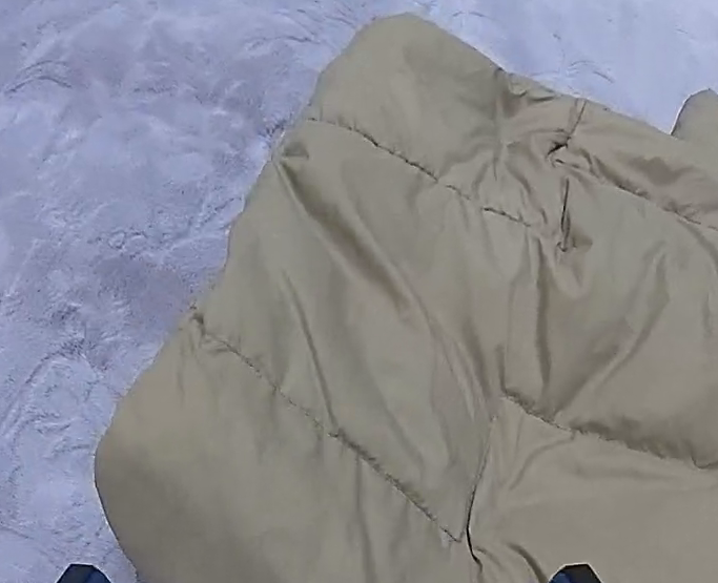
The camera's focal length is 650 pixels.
Q1. How much distance separates the camera from point (686, 520) (centimetres)? No need to be exact.
A1. Approximately 19 centimetres

Q2. How much distance separates the camera from point (607, 471) (centimetres)? No need to be exact.
A2. Approximately 20 centimetres

Q3. How much distance separates the camera from point (189, 36) (centimetres)? No need to be exact.
A3. Approximately 34 centimetres

Q4. How much distance separates the camera from point (293, 443) (centimetres)? No need to be exact.
A4. Approximately 17 centimetres

Q5. How much distance separates the camera from point (388, 358) (centimetres)? No need to be exact.
A5. Approximately 19 centimetres

Q6. How much distance separates the camera from point (335, 1) (centimetres)? No need to be exact.
A6. Approximately 37 centimetres

